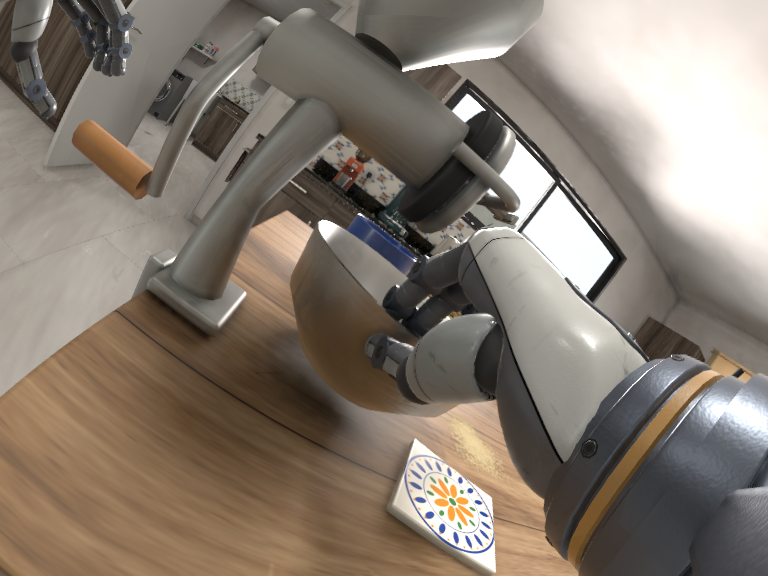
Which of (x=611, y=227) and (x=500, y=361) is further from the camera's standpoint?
(x=611, y=227)

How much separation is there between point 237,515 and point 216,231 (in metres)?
0.181

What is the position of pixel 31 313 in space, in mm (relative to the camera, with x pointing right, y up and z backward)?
(-1270, -92, -789)

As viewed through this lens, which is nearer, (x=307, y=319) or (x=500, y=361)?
(x=500, y=361)

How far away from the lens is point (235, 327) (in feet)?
0.854

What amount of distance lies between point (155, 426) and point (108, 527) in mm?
62

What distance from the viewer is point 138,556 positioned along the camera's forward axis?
0.078m

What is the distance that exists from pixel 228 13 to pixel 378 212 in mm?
5309

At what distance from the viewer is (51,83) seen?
1509 millimetres

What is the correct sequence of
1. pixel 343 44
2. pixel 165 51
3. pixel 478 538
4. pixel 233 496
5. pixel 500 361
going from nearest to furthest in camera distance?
1. pixel 500 361
2. pixel 233 496
3. pixel 343 44
4. pixel 478 538
5. pixel 165 51

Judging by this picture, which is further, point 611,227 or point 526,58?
point 611,227

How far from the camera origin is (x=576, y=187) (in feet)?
8.578

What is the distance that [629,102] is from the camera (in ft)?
5.072

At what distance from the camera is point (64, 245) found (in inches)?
45.38

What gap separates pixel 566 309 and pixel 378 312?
118mm

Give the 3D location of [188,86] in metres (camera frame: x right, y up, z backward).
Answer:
(-3.195, 3.293, -4.394)

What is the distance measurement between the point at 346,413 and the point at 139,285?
0.653ft

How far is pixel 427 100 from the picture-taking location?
204 mm

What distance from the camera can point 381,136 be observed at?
20.9 centimetres

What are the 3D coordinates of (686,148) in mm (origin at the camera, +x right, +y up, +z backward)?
(1828, 843, -1417)

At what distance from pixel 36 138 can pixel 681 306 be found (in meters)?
6.337

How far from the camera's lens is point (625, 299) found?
301.6cm

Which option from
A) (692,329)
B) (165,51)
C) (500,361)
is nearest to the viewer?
(500,361)
